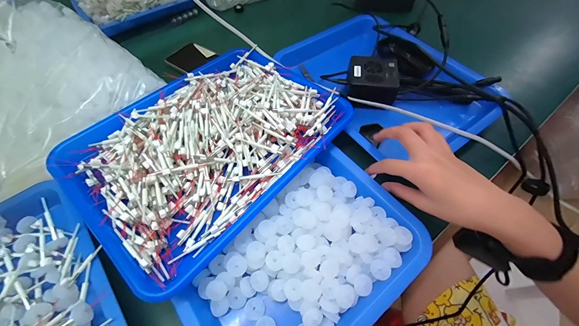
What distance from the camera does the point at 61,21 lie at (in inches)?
14.69

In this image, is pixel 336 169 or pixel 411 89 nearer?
pixel 336 169

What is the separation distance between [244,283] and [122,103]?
29.5 cm

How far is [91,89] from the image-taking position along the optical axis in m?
0.343

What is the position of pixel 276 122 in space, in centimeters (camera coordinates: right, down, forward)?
(-1.7, -5.3, 33.3)

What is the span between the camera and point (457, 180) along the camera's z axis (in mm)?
262

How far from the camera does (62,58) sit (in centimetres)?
35.3

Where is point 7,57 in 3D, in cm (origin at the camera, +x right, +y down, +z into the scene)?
(-36.6, -13.6, 32.8)

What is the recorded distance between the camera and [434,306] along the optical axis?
485 mm

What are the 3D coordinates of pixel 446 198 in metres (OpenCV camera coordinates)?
(0.163, 0.037, 0.263)

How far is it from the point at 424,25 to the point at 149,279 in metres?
0.721

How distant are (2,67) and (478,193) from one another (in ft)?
1.906

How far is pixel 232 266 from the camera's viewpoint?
0.888ft

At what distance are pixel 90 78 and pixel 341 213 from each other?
382 mm

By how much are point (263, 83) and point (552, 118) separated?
1.186 m

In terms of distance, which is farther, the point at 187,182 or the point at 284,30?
the point at 284,30

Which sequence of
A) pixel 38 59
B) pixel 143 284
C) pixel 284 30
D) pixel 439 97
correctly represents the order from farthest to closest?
pixel 284 30 > pixel 439 97 > pixel 38 59 > pixel 143 284

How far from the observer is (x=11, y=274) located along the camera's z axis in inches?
11.09

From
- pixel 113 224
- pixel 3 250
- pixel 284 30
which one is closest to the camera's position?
pixel 113 224

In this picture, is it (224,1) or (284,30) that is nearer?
(224,1)

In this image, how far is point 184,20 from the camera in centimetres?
58.0

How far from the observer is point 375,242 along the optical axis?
11.48 inches

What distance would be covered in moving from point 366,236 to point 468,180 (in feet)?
0.399
